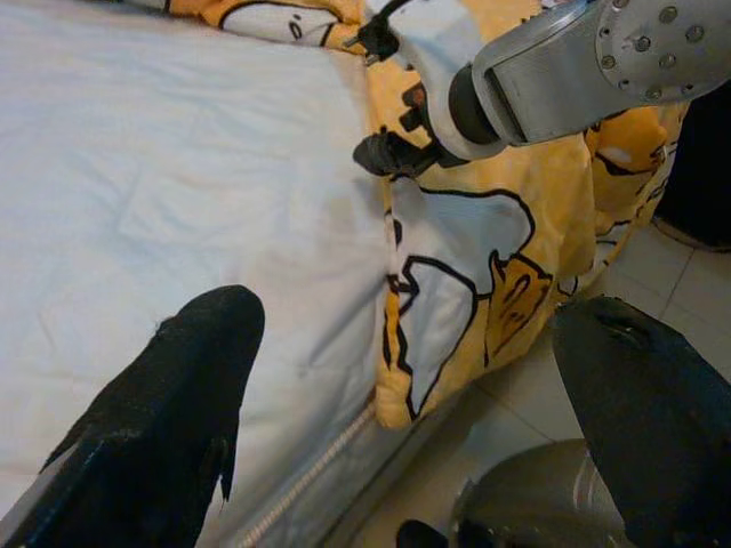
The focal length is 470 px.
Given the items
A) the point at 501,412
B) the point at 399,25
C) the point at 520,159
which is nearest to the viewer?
the point at 399,25

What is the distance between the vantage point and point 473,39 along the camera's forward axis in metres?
0.262

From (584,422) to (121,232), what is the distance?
330mm

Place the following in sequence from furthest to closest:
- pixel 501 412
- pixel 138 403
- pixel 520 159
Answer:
pixel 501 412, pixel 520 159, pixel 138 403

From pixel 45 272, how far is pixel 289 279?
0.158 metres

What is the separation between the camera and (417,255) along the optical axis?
344 mm

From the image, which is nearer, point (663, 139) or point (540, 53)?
point (540, 53)

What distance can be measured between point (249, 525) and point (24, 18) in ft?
1.815

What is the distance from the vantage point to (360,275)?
1.100 feet

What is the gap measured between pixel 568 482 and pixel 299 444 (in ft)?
0.659

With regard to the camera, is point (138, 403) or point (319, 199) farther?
point (319, 199)

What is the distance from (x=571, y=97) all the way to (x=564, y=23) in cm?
3.2

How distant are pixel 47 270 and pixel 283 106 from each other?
0.241 m

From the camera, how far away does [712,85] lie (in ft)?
0.593

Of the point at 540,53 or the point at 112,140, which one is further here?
the point at 112,140

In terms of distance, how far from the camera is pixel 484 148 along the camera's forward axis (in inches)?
10.77

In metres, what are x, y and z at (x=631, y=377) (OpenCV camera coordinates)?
(0.042, 0.016, 0.075)

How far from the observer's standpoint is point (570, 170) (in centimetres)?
47.1

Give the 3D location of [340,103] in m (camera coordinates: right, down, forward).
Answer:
(-0.027, -0.164, 0.440)

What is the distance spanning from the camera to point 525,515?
38.2 centimetres

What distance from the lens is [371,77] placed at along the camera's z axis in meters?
0.433

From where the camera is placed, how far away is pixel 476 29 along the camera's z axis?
0.871 feet

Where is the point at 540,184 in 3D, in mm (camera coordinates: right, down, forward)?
(165, -88, 447)
